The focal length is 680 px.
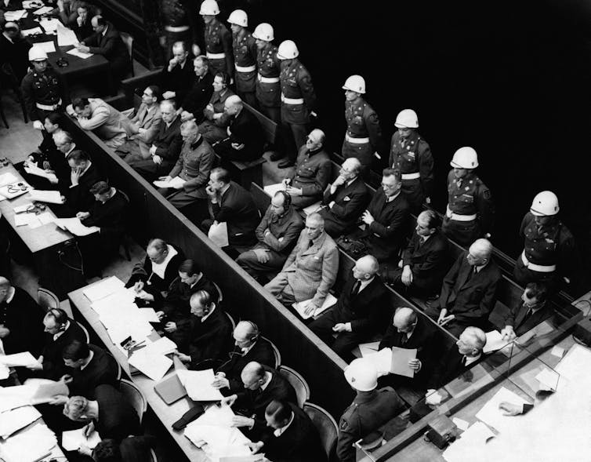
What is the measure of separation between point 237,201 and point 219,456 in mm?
2795

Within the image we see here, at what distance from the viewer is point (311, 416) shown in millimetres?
4809

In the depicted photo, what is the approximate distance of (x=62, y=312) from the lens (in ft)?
18.0

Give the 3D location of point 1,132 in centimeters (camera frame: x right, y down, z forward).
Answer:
(-418, -140, 965)

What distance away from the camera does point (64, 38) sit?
10.1 m

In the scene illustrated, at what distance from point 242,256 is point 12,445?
2.61 m

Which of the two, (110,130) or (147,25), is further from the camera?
(147,25)

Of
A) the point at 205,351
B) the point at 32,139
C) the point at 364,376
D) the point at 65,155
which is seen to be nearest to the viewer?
the point at 364,376

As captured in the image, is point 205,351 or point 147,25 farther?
point 147,25

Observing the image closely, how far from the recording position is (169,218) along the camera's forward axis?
22.4ft

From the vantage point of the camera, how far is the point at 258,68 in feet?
27.8

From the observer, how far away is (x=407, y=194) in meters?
6.85

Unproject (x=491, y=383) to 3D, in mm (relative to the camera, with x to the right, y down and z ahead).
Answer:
(1177, 915, 4090)

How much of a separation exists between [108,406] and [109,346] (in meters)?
0.85

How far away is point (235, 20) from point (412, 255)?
13.6 feet

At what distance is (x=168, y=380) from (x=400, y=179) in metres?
2.78

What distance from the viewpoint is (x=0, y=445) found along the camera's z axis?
4699mm

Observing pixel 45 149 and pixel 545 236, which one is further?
pixel 45 149

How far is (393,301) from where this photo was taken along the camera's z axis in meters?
5.66

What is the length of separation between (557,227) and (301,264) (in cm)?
219

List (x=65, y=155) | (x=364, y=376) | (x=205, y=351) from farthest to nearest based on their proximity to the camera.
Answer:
(x=65, y=155) → (x=205, y=351) → (x=364, y=376)

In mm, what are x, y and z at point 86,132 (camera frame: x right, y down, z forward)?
(-2476, -1170, 8055)

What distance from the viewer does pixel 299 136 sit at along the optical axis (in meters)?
8.22
